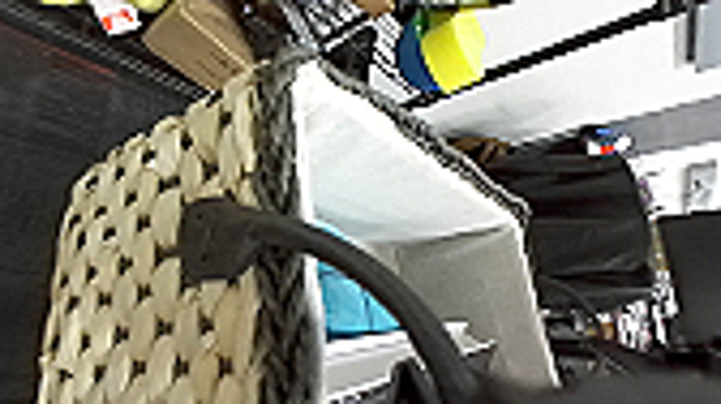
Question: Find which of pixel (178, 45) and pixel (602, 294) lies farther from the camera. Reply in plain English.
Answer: The farther one is pixel (602, 294).

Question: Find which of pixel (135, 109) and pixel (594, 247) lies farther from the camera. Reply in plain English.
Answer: The farther one is pixel (594, 247).

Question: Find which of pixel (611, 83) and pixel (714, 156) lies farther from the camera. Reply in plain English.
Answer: The farther one is pixel (714, 156).

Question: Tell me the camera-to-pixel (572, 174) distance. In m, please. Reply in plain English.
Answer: That's 1.40 m.

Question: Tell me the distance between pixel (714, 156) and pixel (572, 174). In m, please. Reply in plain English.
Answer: About 1.18 m.

